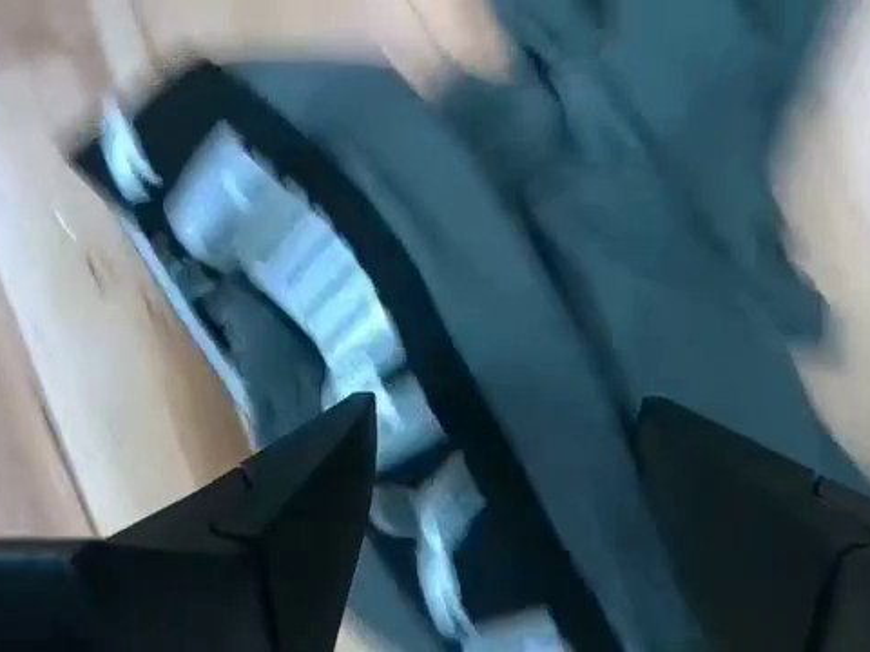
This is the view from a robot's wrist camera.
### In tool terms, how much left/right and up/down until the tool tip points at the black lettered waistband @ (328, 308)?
Left 3.7 cm, then up 1.8 cm

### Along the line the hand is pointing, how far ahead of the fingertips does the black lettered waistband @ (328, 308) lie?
2.1 cm

